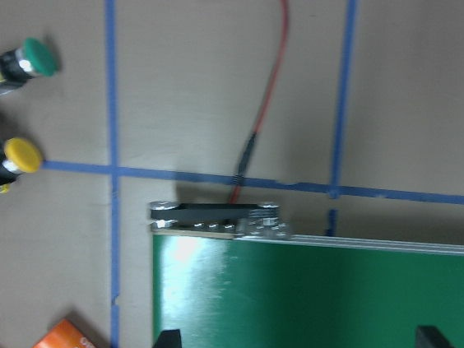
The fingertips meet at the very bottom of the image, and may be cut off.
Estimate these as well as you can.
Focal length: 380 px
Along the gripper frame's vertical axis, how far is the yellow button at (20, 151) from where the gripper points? Shift 79mm up.
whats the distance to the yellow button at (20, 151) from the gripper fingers I'd put it at 356mm.
